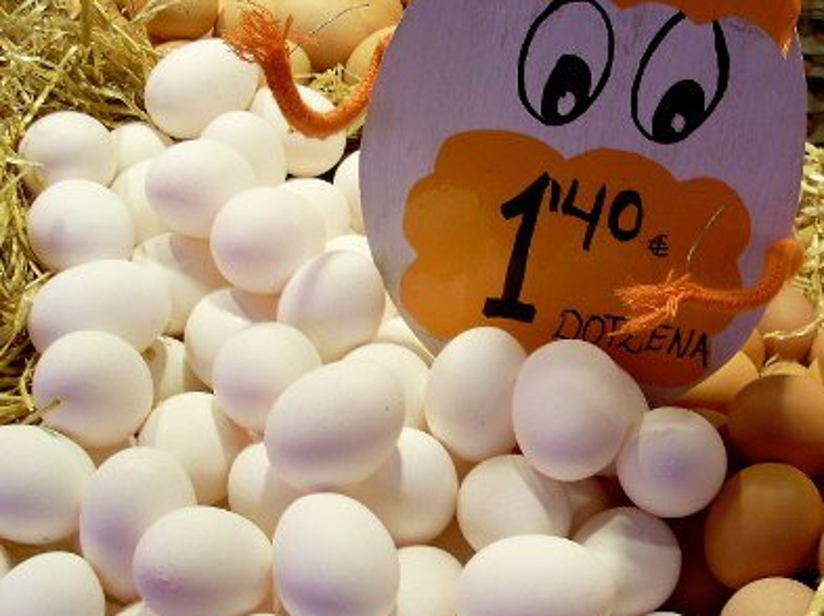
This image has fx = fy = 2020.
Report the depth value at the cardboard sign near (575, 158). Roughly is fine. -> 82 centimeters
